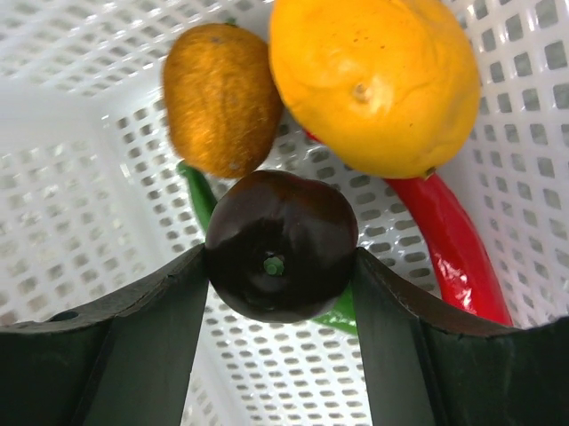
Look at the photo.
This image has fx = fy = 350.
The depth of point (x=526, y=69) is 9.9cm.
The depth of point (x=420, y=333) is 6.8cm.
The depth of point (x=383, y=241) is 18.7cm.
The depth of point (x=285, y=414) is 25.0cm.
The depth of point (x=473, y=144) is 15.0cm.
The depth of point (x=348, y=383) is 22.5cm.
